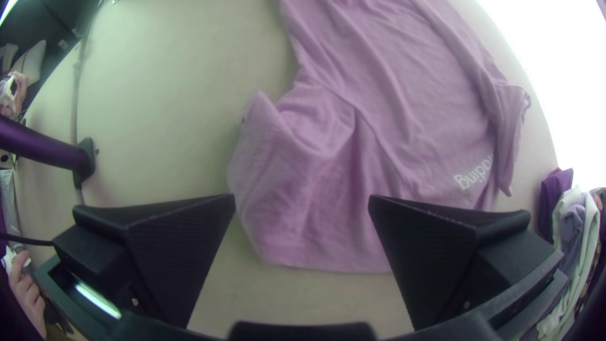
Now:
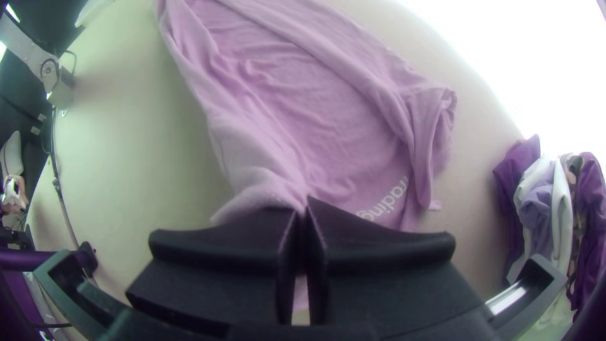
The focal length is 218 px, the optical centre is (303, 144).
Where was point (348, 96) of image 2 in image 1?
[454, 64]
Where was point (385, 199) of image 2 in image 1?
[477, 168]
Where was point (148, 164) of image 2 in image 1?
[226, 54]
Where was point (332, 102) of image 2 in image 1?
[443, 64]
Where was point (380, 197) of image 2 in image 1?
[473, 165]
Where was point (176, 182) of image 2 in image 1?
[263, 81]
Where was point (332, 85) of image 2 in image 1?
[442, 50]
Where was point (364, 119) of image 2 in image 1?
[466, 90]
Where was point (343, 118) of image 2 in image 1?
[451, 81]
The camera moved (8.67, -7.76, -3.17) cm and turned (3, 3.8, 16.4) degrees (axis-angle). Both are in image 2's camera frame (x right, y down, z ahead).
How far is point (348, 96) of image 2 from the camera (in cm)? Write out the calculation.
In image 1: (454, 64)
Lens distortion: too large to triangulate
Depth by eye: about 26.3 cm
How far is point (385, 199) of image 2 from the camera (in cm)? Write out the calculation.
In image 1: (477, 168)
Lens distortion: too large to triangulate
Depth by eye: about 22.3 cm
